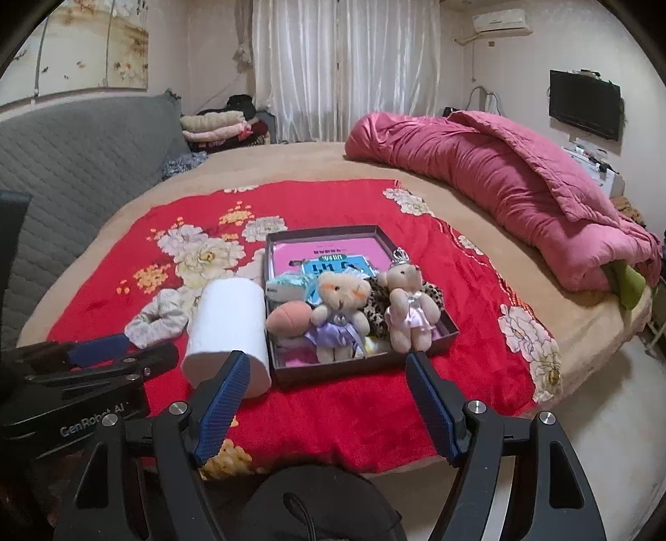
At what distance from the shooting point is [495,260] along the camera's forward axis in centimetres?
49.0

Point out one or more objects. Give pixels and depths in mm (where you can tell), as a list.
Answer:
- shallow dark box (364, 368): 276 mm
- TV (586, 104)
- white paper roll (229, 323): 245 mm
- white scrunchie (155, 319): 331 mm
- rolled pink quilt (504, 194): 596 mm

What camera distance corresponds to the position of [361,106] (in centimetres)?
255.3

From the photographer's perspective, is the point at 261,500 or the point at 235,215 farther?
the point at 235,215

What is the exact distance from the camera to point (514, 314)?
0.357 meters

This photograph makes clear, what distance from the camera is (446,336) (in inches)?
11.30

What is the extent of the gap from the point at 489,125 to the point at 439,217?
390 mm

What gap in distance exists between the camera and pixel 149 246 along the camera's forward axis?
53.8cm

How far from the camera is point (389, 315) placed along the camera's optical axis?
0.271m

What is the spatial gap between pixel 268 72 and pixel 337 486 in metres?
3.100

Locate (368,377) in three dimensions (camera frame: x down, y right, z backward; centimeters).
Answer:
(11.8, 4.0, -27.1)

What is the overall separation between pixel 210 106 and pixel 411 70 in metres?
2.339

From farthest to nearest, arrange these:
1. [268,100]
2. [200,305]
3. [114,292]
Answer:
[268,100]
[114,292]
[200,305]

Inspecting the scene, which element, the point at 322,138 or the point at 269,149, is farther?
the point at 322,138

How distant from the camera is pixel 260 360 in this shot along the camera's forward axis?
9.04 inches

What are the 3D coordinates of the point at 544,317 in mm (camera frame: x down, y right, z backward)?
(77, 379, -348)

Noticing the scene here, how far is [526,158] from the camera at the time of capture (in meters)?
0.508

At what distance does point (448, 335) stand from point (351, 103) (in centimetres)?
294.7
